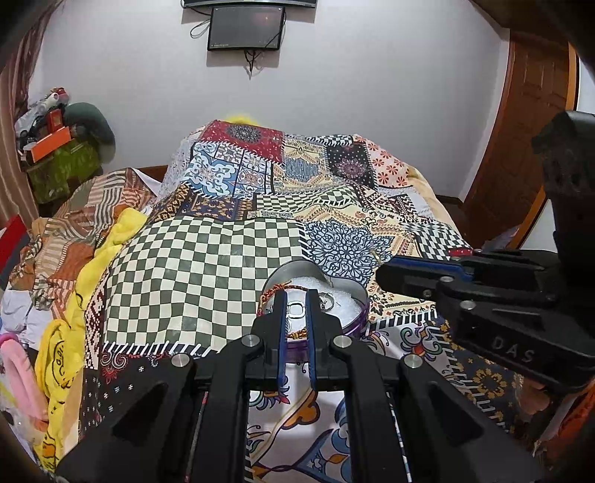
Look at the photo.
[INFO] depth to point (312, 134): 1371 mm
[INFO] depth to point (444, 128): 1407 mm
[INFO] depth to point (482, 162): 1508 mm
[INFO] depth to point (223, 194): 435 mm
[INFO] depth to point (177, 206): 339 mm
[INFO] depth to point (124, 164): 1202 mm
